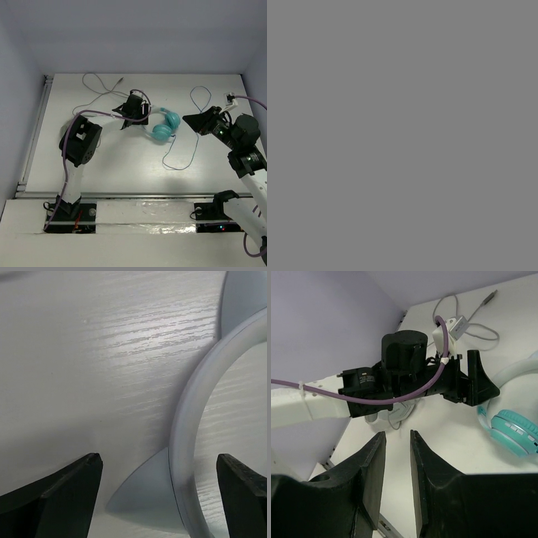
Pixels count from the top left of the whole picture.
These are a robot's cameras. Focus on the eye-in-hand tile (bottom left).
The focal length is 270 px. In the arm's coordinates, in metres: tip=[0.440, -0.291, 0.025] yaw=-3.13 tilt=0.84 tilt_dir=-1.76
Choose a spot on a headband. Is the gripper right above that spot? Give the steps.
Headband: pixel (183, 432)
Where the gripper would land: (154, 456)
Offset right in the image ≈ 0.012 m
Offset up in the image ≈ 0.015 m
Image right, in the arm's axes = (cos(yaw), sin(yaw)) = (cos(-3.13), sin(-3.13)) = (-1.000, -0.012)
Image up, in the arm's axes = (-sin(yaw), cos(yaw)) = (0.012, -1.000)
Move = offset right * image right + offset up * image up = 0.012 * (-1.000, -0.012) + 0.015 * (0.012, -1.000) = (-0.012, -0.015) m
New position = tip + move = (0.440, -0.291) + (-0.012, -0.015) = (0.428, -0.306) m
Length of the move = sqrt((-0.012)^2 + (-0.015)^2) = 0.019 m
Lined up (within 0.02 m)? 0.019 < 0.02, so yes
